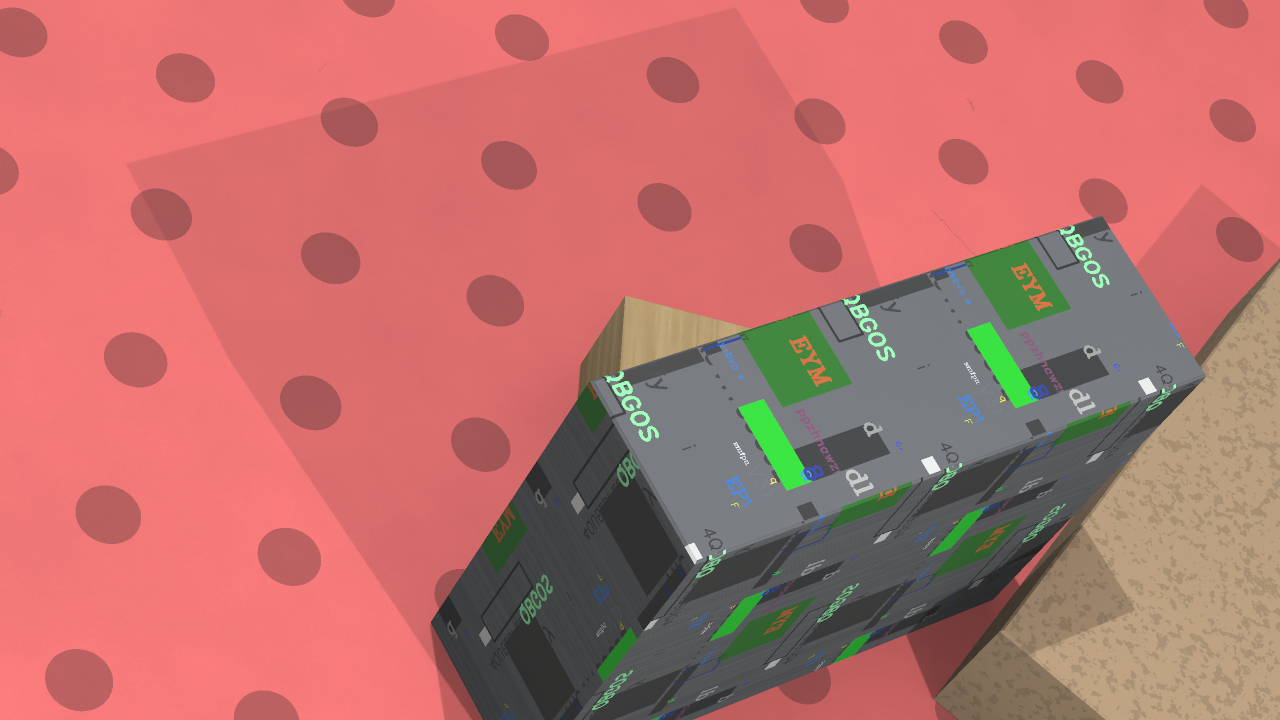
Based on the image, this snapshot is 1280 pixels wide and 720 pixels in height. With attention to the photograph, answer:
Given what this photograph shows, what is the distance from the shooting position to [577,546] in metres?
0.89

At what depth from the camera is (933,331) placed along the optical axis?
91.0 cm

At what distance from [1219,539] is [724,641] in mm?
198

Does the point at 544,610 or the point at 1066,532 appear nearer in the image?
the point at 544,610

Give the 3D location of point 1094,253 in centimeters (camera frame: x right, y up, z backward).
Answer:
(13.4, 3.1, -94.8)

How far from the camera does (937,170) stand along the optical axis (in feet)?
3.75

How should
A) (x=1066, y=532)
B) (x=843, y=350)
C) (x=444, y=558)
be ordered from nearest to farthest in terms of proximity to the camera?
(x=843, y=350) < (x=444, y=558) < (x=1066, y=532)

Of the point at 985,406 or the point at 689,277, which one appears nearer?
the point at 985,406

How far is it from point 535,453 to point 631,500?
165mm

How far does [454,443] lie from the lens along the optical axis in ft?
3.31

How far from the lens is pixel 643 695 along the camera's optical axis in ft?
3.06

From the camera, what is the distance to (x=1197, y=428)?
1.06m

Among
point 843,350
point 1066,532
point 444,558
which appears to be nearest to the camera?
point 843,350

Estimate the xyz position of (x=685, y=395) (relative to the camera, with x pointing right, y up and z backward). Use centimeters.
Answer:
(1.2, -1.0, -86.7)

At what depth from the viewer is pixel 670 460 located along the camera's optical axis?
854 mm

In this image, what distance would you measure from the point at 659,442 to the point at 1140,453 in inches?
9.59

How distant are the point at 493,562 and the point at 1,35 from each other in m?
0.25

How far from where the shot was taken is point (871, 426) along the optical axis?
0.88 meters

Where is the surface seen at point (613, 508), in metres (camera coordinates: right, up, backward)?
(-0.007, -0.040, -0.867)

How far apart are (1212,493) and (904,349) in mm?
186

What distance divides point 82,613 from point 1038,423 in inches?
11.10

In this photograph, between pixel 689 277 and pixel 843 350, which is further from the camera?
pixel 689 277

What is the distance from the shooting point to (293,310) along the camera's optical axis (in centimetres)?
101.5
